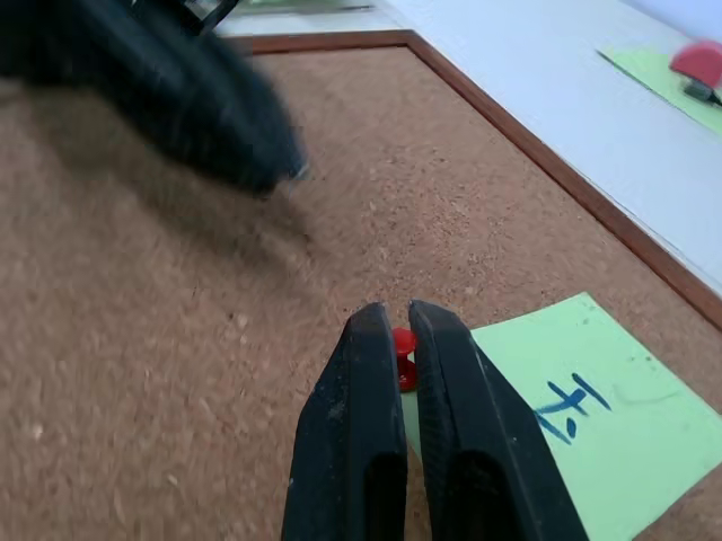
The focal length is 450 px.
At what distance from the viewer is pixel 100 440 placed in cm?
11.1

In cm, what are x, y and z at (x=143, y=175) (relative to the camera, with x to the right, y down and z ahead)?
(-8.1, -3.7, 16.9)

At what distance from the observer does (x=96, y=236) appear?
0.147 m

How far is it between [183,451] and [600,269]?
0.180m

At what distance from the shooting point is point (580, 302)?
7.09 inches

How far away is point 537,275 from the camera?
184 mm

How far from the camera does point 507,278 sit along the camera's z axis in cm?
17.9

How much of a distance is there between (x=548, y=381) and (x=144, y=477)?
12.7 cm

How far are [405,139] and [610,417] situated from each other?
0.499 ft

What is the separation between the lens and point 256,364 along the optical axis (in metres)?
0.132

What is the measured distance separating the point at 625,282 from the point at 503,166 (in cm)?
8.2

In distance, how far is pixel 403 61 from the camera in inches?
11.14

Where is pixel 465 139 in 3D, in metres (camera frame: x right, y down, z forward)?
(0.059, -0.071, 0.239)

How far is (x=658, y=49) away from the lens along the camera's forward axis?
1.500ft

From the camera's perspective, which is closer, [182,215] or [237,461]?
[237,461]

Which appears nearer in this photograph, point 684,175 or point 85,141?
point 85,141

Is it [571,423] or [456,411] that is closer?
[456,411]
